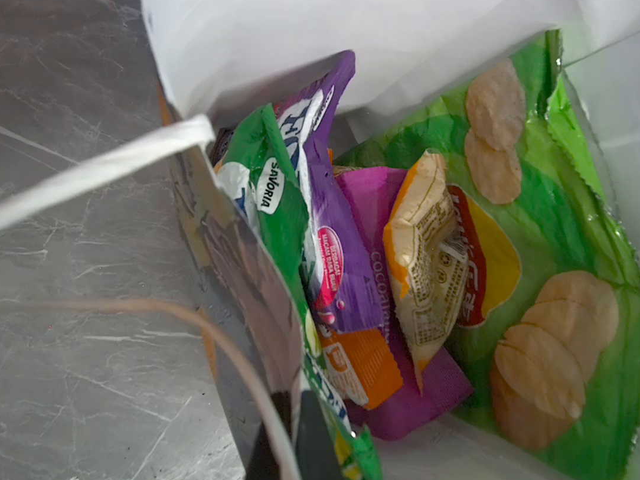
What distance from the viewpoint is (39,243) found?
0.29m

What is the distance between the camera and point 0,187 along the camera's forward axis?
280 mm

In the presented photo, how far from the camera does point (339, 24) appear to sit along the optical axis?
0.15m

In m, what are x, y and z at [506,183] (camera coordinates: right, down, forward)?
(0.089, -0.027, 0.197)

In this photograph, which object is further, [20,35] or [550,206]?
[20,35]

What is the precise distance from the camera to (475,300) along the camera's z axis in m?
0.23

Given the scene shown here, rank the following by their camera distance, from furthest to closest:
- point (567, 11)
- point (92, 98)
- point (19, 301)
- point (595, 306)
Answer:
point (92, 98) → point (19, 301) → point (595, 306) → point (567, 11)

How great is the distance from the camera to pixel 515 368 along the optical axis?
0.21m

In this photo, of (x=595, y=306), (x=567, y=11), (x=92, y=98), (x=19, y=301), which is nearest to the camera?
(x=567, y=11)

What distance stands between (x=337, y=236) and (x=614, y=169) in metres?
0.11

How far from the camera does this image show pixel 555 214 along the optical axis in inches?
7.24

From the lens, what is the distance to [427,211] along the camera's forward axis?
21.1 cm

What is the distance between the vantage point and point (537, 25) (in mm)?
153

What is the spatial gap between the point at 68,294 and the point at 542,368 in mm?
305

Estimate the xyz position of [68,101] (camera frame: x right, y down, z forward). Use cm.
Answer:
(-20.3, -10.4, 29.6)

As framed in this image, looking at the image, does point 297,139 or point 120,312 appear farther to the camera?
point 120,312

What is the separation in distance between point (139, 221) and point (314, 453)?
0.28 m

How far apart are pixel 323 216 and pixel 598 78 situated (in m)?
0.12

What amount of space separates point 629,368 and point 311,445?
155 millimetres

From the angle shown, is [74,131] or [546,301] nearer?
[546,301]

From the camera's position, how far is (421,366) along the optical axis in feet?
0.71

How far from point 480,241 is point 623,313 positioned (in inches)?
2.67

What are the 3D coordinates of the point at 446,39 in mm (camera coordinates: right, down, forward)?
(59, -89, 182)
